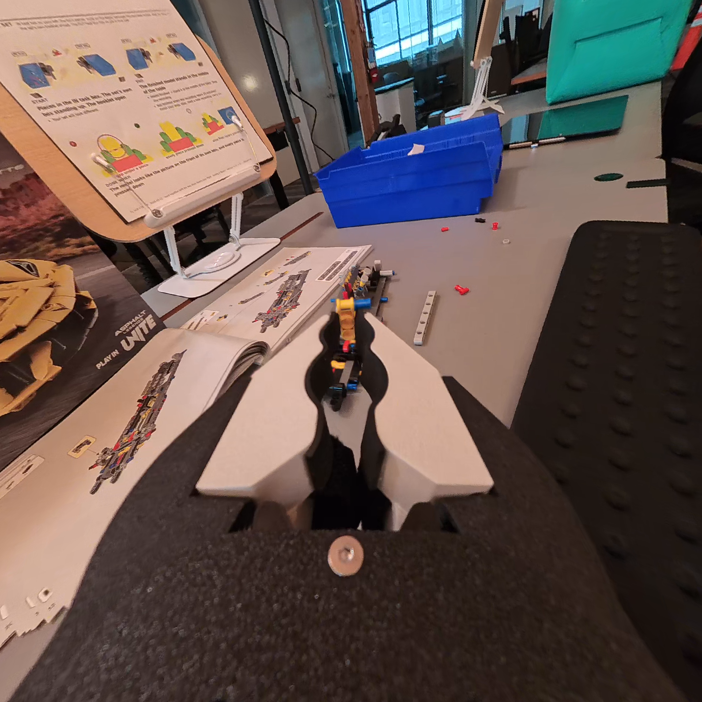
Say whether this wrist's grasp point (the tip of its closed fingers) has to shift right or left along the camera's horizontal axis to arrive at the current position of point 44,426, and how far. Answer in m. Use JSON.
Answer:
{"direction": "left", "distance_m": 0.334}

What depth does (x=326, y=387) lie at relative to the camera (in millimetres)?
106

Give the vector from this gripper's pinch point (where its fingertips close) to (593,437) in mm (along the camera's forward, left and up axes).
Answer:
(11, -135, -63)

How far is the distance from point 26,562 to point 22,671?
0.075 m

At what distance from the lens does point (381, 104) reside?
14.640ft

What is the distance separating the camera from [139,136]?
414mm

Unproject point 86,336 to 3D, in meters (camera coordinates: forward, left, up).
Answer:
(0.350, 0.315, 0.017)

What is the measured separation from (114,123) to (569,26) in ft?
4.007

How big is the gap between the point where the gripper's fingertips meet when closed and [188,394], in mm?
217

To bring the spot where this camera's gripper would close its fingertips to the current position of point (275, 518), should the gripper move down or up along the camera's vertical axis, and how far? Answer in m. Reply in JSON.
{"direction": "down", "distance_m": 0.047}

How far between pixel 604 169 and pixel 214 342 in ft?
2.133

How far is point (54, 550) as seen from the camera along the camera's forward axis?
216mm

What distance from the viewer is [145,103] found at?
422 mm

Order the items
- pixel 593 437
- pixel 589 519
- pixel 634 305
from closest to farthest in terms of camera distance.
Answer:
1. pixel 589 519
2. pixel 593 437
3. pixel 634 305

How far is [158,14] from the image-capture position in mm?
441

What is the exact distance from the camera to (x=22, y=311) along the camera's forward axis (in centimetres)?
30.1

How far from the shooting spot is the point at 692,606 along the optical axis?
111 millimetres

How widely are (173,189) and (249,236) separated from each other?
27.2 cm

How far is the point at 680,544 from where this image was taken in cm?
12.4

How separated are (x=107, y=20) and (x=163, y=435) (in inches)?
22.29

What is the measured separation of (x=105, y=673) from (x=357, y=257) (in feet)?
1.501

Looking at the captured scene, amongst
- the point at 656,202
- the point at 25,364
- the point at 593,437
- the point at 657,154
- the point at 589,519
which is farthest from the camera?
the point at 657,154

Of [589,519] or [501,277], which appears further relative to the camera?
[501,277]

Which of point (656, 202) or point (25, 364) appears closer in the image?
point (25, 364)

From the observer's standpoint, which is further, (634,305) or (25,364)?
(25,364)

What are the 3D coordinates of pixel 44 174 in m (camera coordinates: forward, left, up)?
(0.352, 0.365, 0.210)

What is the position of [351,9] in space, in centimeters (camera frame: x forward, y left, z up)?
(327.2, -0.2, 379.6)
